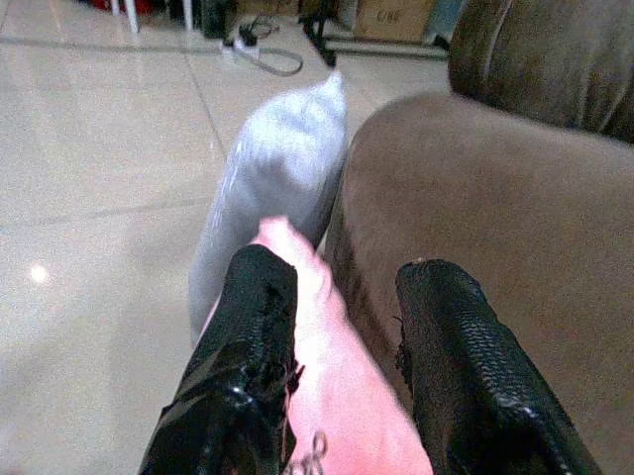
### Guess how far point 338,459 is from the lens. Report lengths in mm.
233mm

### Which is the more distant of point 366,171 and point 560,68?
point 560,68

### Nearer to camera: point 593,58, or point 115,366?
point 593,58

